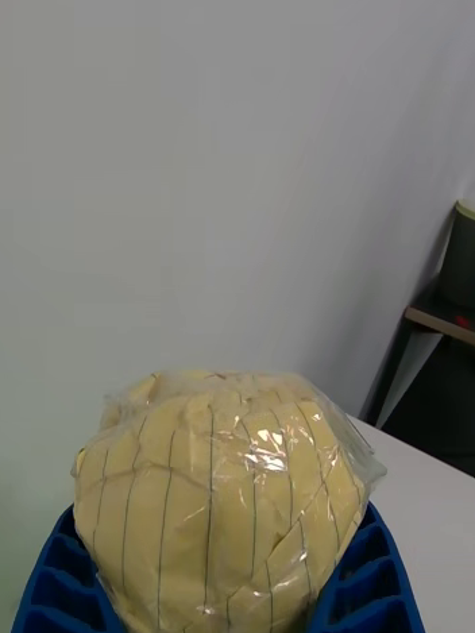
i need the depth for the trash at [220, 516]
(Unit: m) 0.094 m
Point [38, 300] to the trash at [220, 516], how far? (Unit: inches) 9.1 in
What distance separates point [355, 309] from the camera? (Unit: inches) 35.3 in
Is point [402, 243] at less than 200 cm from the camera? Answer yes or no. yes
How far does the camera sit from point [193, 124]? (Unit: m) 0.350 m
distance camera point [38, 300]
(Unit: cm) 29.4 cm
